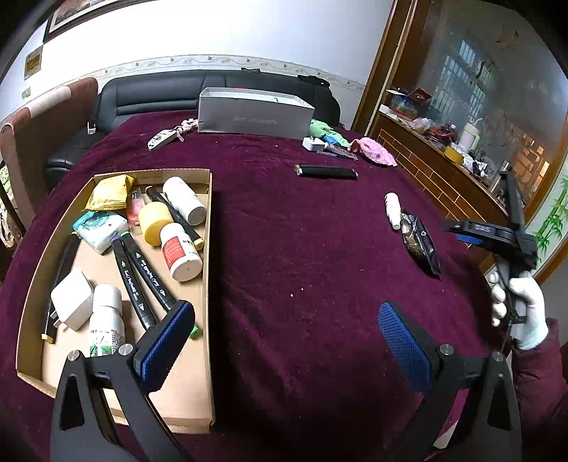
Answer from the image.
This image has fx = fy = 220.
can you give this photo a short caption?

robot gripper over a cluttered table

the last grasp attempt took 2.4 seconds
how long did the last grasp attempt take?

it took 2.4 seconds.

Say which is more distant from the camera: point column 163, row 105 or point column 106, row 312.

point column 163, row 105

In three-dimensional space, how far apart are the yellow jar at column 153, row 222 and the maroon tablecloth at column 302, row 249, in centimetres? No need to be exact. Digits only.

18

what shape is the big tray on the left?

rectangular with rounded corners

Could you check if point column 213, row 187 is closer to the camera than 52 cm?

Yes.

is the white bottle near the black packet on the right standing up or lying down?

it's lying on its side.

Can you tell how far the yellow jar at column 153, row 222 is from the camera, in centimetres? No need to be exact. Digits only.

19

